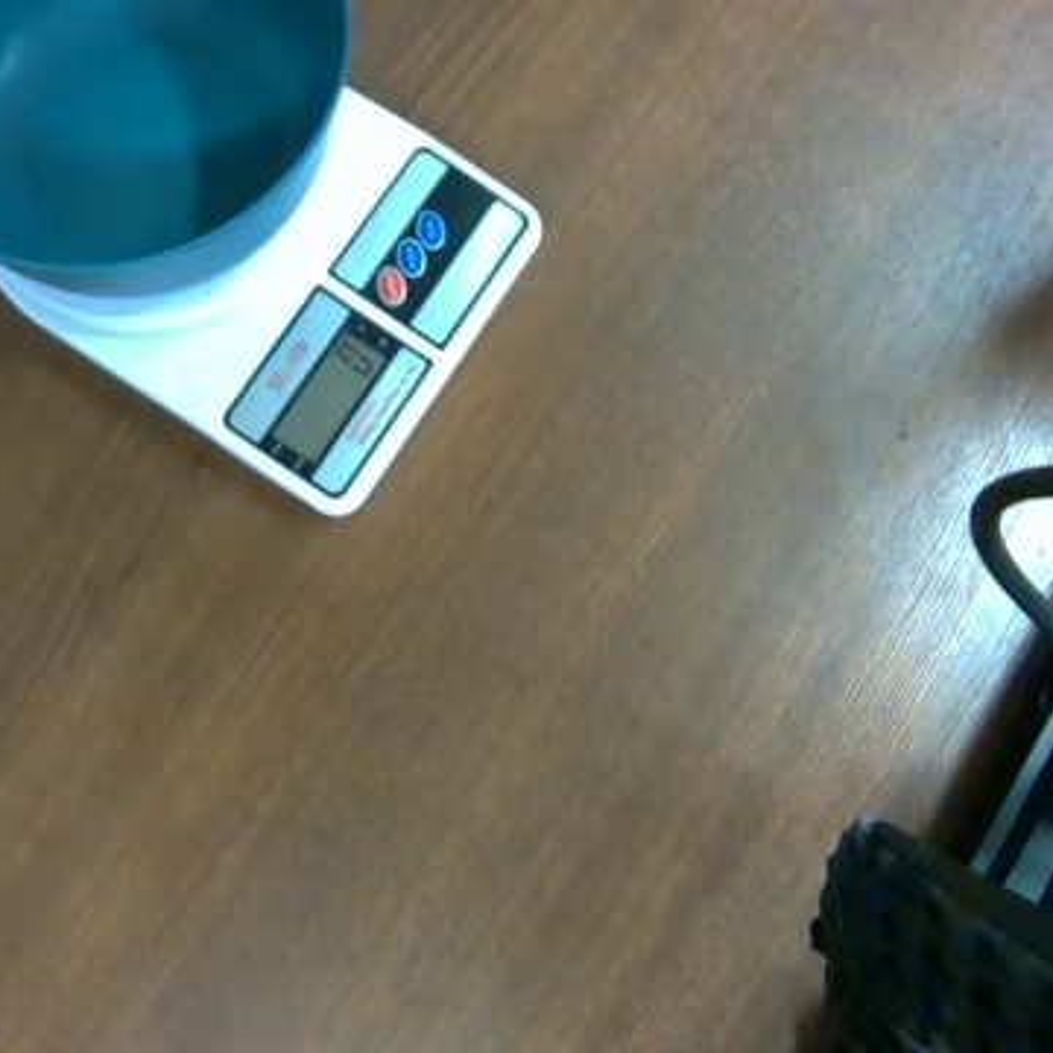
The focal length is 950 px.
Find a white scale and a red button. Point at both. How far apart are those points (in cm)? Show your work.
White scale: pixel (296, 355), depth ≈ 37.5 cm
Red button: pixel (393, 291), depth ≈ 38.2 cm
Offset in the image plane ≈ 4.7 cm
Depth offset = 38.2 − 37.5 = 0.7 cm
Straight-line distance = √(offset in the image plane² + depth offset²) = √(4.7² + 0.7²) = 4.8 cm
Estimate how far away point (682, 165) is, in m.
0.41
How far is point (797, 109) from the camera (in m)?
0.41
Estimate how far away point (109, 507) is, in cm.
38.7
